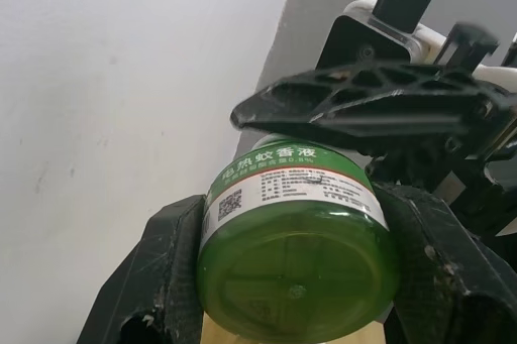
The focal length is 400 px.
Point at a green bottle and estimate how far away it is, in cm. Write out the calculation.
Position in the image: (297, 263)
Edge pixels: (203, 231), (395, 256)
Apparent span = sqrt((395 - 203)^2 + (256 - 231)^2) = 194 px
Actual span ≈ 3.8 cm
Distance = focal length * actual span / apparent span = 400 * 3.8 / 194 = 7.8 cm
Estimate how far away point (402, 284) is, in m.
0.08
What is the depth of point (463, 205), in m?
0.12
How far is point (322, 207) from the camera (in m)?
0.07
